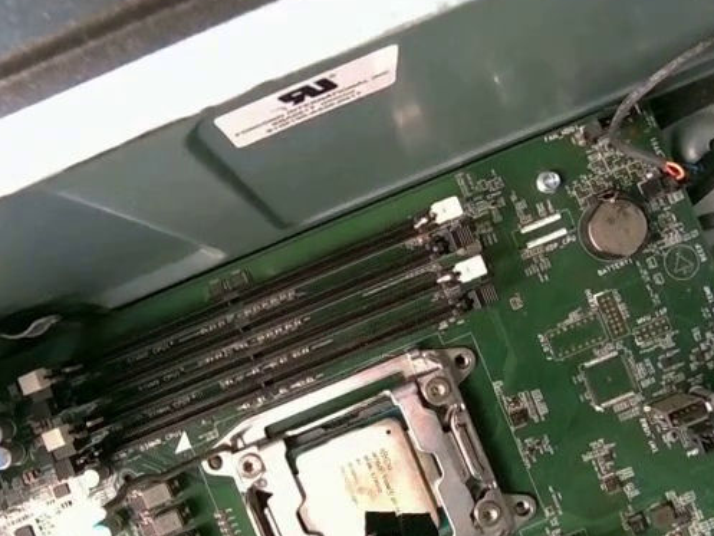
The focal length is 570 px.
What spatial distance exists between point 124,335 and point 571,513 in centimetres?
17.1

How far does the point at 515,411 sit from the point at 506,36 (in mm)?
134

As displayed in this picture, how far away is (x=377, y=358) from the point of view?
198 millimetres

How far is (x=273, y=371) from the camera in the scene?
19.8 centimetres

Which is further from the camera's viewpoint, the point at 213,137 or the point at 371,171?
the point at 371,171

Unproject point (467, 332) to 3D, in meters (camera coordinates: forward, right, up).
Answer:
(0.199, 0.039, -0.023)

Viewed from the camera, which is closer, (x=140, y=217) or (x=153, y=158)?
(x=153, y=158)

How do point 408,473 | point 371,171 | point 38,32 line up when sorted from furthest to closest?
point 408,473 > point 371,171 > point 38,32

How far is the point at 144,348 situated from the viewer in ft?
0.66

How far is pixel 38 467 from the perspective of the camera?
0.656 ft

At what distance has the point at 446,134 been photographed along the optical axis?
0.16 metres

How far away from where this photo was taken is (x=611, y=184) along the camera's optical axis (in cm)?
20.2

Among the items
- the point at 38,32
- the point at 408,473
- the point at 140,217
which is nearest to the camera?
the point at 38,32

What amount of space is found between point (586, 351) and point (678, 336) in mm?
33

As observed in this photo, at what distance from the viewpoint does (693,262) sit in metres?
0.20

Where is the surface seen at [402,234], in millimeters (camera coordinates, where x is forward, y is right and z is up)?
(198, 16, 11)

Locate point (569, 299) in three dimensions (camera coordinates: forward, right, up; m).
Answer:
(0.199, 0.075, -0.011)

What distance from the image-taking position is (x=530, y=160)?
7.98 inches

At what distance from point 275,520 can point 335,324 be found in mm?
71

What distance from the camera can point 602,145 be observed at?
20.2 centimetres

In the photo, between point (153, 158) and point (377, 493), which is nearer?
point (153, 158)

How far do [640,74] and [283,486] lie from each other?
17.8cm

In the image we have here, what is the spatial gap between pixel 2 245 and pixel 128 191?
3.7cm
